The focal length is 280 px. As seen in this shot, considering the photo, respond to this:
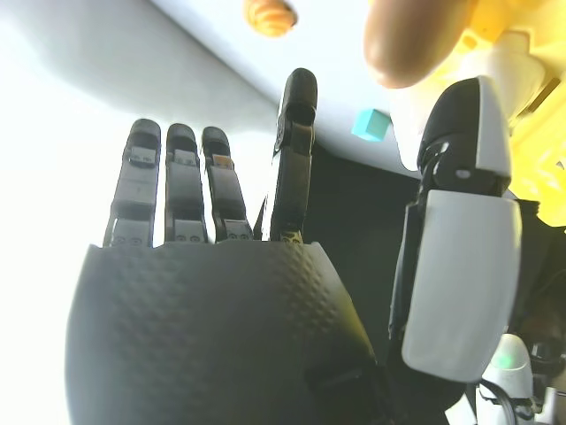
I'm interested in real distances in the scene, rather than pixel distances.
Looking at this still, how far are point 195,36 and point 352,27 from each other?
19.2cm

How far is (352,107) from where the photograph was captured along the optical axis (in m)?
0.35

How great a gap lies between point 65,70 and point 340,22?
9.50 inches

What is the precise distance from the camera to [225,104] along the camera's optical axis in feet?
1.26

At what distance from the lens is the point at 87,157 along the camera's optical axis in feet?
0.96

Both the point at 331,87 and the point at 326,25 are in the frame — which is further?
the point at 331,87

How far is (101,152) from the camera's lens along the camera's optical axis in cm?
30.0

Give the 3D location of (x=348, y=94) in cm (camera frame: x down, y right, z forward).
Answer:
(-14.1, 7.1, 31.0)

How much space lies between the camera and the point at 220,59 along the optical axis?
340mm

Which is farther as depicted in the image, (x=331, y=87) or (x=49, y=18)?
(x=331, y=87)

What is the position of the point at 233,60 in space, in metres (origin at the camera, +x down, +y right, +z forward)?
(-0.191, -0.063, 0.330)

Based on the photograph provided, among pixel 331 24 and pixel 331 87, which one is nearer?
pixel 331 24

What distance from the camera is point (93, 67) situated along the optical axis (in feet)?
0.83

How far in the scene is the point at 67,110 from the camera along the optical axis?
259 millimetres

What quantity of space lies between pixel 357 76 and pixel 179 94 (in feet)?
0.68

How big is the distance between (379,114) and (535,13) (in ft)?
0.70

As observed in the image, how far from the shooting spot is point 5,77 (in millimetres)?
219

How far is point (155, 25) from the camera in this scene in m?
0.27

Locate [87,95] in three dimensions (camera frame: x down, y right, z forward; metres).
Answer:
(-0.122, -0.192, 0.264)

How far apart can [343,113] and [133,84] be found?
0.839 ft

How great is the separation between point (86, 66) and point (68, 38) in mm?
25
